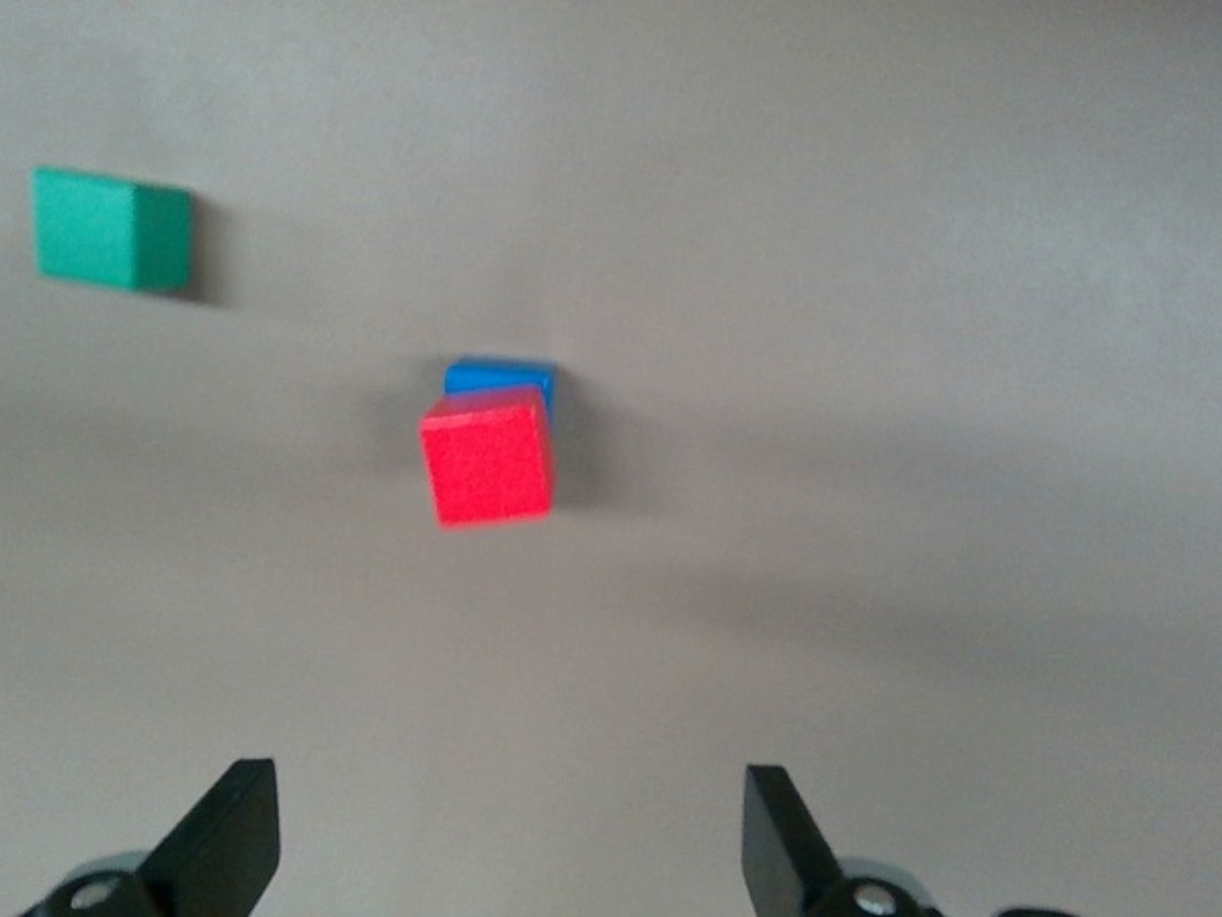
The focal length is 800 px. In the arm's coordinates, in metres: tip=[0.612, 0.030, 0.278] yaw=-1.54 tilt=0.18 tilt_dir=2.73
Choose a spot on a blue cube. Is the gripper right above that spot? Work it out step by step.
Blue cube: at (476, 374)
Where the gripper would land: (585, 464)
Gap right in the image ≈ -0.049 m
Gap up in the image ≈ 0.055 m
Image right, in the arm's axes = (cos(yaw), sin(yaw)) = (cos(-1.54), sin(-1.54)) = (0.031, -1.000)
Image up, in the arm's axes = (-sin(yaw), cos(yaw)) = (1.000, 0.031)
Move = gap right · image right + gap up · image up = -0.049 · (0.031, -1.000) + 0.055 · (1.000, 0.031) = (0.053, 0.051) m
New position = tip + move = (0.612, 0.030) + (0.053, 0.051) = (0.665, 0.081) m
Distance to move = √(0.053² + 0.051²) = 0.074 m
Lined up (within 0.02 m)? 0.074 ≥ 0.02, so no
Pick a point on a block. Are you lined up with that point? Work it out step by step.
Block: at (103, 230)
Where the gripper would land: (585, 464)
Gap right in the image ≈ -0.221 m
Gap up in the image ≈ 0.122 m
Image right, in the arm's axes = (cos(yaw), sin(yaw)) = (cos(-1.54), sin(-1.54)) = (0.031, -1.000)
Image up, in the arm's axes = (-sin(yaw), cos(yaw)) = (1.000, 0.031)
Move = gap right · image right + gap up · image up = -0.221 · (0.031, -1.000) + 0.122 · (1.000, 0.031) = (0.115, 0.225) m
New position = tip + move = (0.612, 0.030) + (0.115, 0.225) = (0.727, 0.255) m
Distance to move = √(0.115² + 0.225²) = 0.253 m
Lined up (within 0.02 m)? 0.253 ≥ 0.02, so no
